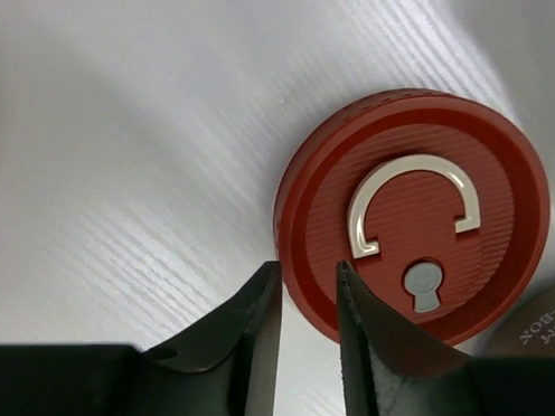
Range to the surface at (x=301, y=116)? 174 mm
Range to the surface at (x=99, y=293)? 192 mm
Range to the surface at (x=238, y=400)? 68 mm
